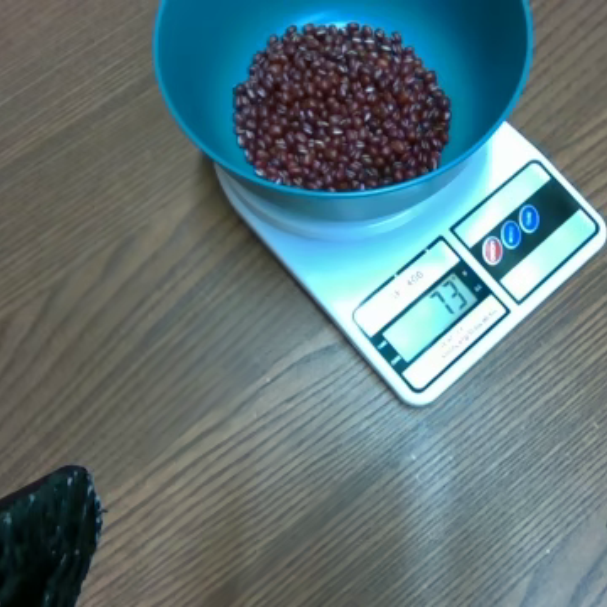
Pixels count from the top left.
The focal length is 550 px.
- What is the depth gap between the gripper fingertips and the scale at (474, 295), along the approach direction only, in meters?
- 0.193 meters
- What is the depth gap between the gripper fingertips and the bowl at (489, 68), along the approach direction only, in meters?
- 0.224 meters
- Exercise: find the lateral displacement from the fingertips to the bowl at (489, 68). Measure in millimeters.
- right 61 millimeters
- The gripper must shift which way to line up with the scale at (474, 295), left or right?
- right
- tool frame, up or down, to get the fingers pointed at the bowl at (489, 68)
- up
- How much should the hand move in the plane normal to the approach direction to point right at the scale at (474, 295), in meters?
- right 0.057 meters, down 0.051 meters
